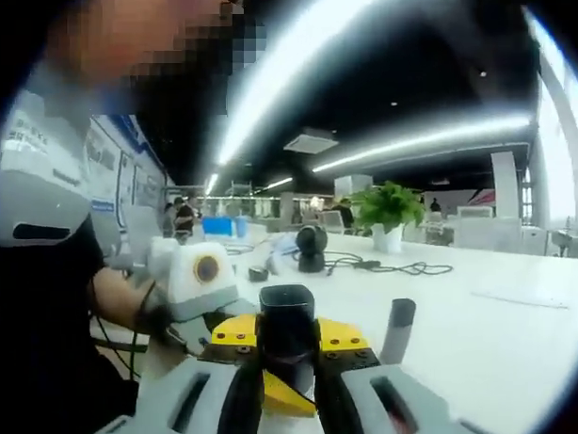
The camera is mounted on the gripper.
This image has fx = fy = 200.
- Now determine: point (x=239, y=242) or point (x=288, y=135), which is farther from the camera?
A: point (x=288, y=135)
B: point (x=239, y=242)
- A
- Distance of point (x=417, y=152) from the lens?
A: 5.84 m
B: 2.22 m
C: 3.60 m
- C
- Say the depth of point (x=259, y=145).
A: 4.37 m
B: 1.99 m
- A
